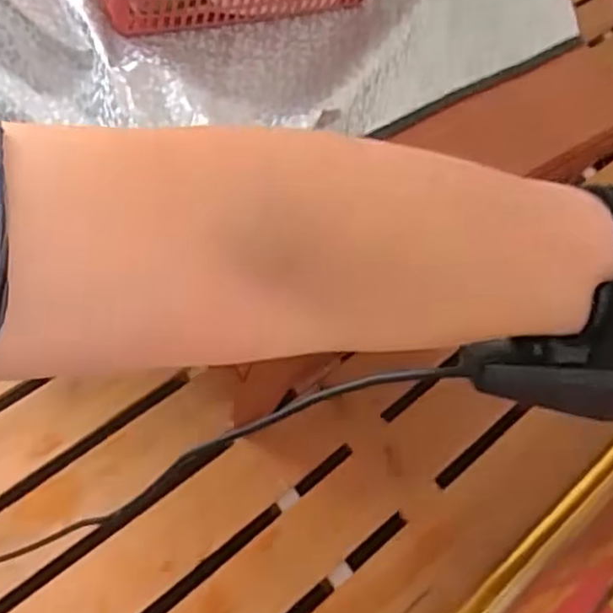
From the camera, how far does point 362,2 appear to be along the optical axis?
2.084ft

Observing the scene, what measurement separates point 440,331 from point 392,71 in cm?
39.6

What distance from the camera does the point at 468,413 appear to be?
39.51 inches

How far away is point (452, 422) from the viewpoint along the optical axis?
1.00 metres

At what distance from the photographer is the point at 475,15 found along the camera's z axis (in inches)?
27.77

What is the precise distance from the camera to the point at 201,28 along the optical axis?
0.59 metres

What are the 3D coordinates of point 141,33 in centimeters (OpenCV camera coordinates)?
(-15.2, -25.2, 56.5)

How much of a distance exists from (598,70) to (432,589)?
1.13 meters

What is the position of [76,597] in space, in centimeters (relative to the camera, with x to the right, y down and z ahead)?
(-28.6, 34.9, 82.8)

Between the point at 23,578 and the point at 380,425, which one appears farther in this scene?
the point at 380,425

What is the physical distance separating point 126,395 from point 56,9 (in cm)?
55.4

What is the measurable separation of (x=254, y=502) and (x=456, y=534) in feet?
0.87

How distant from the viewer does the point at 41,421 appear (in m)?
0.91

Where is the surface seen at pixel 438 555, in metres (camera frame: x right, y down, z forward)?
(0.157, 0.309, 0.940)

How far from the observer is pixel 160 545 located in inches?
34.08

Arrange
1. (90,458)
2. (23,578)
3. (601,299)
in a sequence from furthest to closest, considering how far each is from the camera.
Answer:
(90,458) → (23,578) → (601,299)

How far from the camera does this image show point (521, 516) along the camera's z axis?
96.0 centimetres

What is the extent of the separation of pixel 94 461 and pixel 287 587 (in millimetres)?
296

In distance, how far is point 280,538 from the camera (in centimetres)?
92.9

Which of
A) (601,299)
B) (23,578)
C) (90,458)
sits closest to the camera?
(601,299)

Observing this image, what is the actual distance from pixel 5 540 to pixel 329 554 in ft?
1.37

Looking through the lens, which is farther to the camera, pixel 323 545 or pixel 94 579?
pixel 323 545
